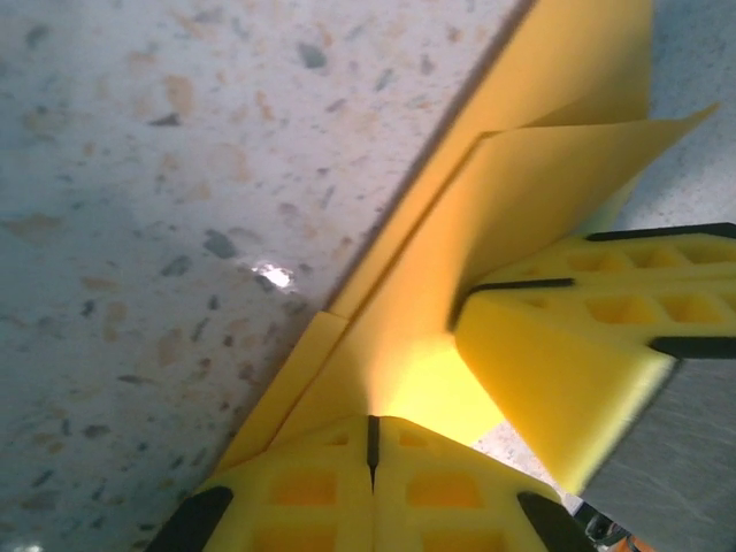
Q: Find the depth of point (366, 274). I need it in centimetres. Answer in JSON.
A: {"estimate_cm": 7.7}
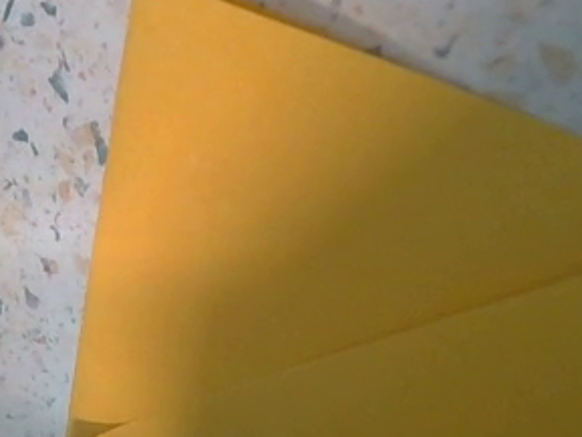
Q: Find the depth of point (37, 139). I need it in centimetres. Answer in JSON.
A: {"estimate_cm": 9.2}
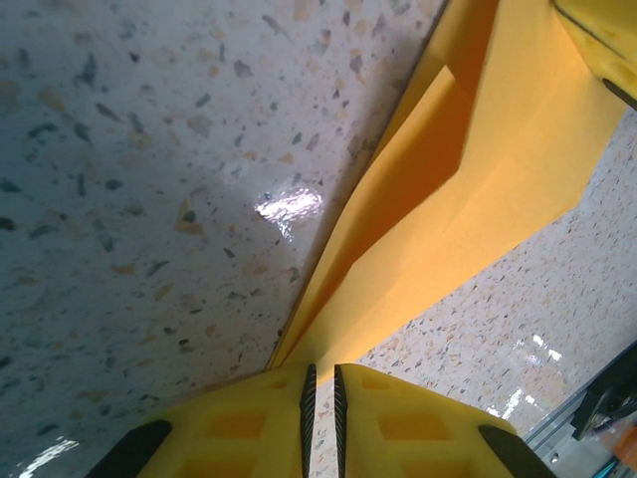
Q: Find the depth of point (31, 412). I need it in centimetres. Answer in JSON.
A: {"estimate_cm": 6.0}
